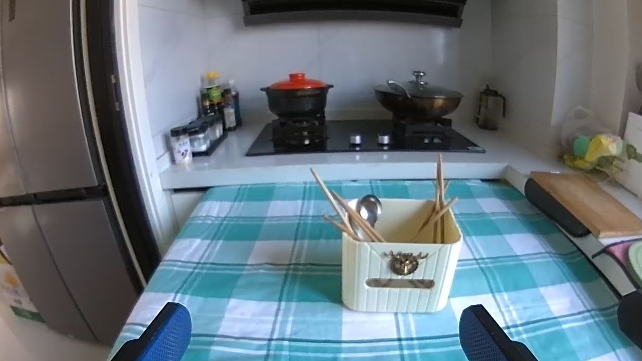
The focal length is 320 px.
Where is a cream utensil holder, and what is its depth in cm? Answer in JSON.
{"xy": [399, 275], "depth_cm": 41.7}
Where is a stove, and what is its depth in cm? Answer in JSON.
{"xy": [312, 134], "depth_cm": 106.2}
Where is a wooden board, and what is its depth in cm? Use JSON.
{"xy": [592, 209], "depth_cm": 53.9}
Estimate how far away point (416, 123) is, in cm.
102.5
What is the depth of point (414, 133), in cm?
102.9
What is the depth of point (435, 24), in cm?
109.0
